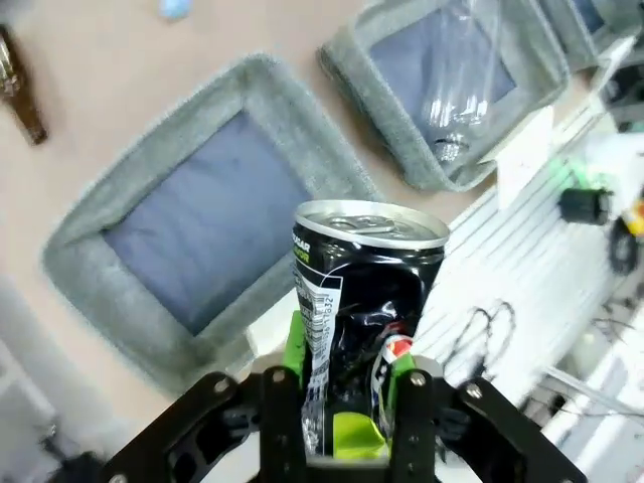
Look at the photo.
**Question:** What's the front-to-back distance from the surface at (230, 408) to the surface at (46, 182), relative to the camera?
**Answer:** 246 mm

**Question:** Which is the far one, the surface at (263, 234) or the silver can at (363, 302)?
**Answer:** The surface at (263, 234)

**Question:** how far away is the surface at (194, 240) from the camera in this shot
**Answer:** 393 mm

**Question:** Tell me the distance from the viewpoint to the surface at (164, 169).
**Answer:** 354 mm

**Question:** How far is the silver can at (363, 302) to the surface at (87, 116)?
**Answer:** 411 mm

